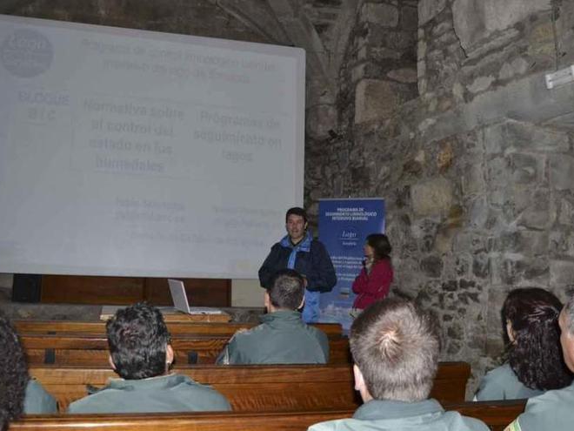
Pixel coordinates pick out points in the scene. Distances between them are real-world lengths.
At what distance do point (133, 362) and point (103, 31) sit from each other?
446cm

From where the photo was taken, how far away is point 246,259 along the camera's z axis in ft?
18.6

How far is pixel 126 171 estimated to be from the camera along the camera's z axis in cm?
542

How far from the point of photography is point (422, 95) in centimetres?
462

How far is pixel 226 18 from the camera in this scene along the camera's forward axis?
6897mm

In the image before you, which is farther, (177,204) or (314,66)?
(314,66)

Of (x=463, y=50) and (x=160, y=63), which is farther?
(x=160, y=63)

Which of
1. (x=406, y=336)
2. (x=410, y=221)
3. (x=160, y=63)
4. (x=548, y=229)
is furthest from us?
(x=160, y=63)

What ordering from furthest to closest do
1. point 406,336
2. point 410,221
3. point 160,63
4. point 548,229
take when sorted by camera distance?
point 160,63 → point 410,221 → point 548,229 → point 406,336

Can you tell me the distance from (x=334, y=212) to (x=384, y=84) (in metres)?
1.28

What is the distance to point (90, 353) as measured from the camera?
2.74 meters

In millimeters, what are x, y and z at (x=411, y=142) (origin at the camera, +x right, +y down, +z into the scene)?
(936, -548, 4737)

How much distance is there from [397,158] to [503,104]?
133cm

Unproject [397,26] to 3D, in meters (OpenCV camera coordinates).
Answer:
(1.01, -1.74, 5.83)

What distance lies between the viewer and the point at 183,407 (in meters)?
1.61

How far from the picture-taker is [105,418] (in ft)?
4.57

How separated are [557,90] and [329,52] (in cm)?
342

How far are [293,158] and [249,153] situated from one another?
42 cm

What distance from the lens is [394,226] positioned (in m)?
5.00

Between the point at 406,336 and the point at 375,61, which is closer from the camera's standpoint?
the point at 406,336

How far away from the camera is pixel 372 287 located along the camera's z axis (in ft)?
15.5

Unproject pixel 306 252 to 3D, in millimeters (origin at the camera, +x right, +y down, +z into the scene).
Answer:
(129, 246, 4153)

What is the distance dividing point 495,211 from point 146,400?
2.76 m
